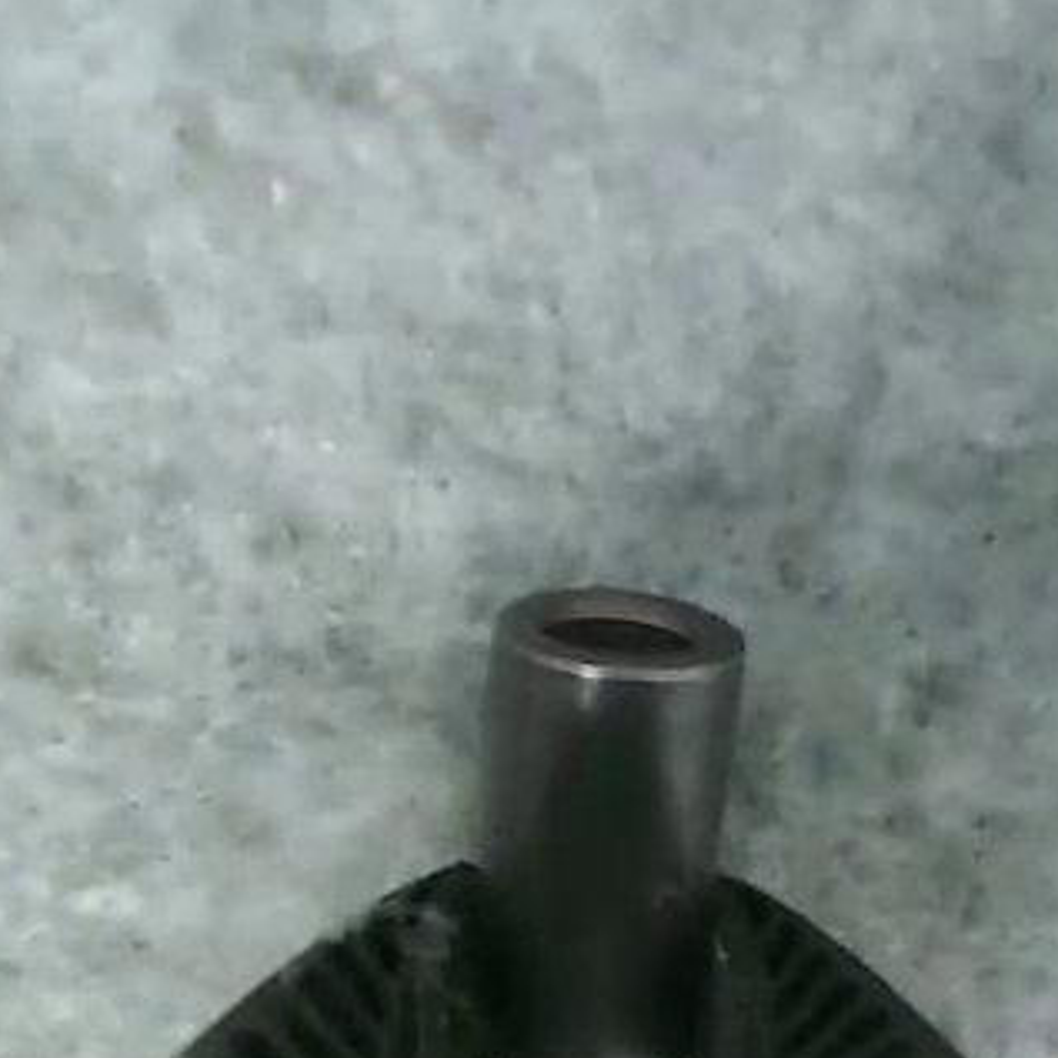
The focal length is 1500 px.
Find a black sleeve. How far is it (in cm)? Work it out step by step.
Pixel: (605, 779)
Endpoints: (479, 828), (717, 854)
Apparent size = sqrt((717 - 479)^2 + (854 - 828)^2) = 239 px
Actual size ≈ 1.8 cm
Depth = focal length * actual size / apparent size = 1500 * 1.8 / 239 = 11.3 cm
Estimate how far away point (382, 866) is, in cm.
12.6
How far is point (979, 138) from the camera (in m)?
0.115
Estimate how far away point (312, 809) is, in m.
0.126
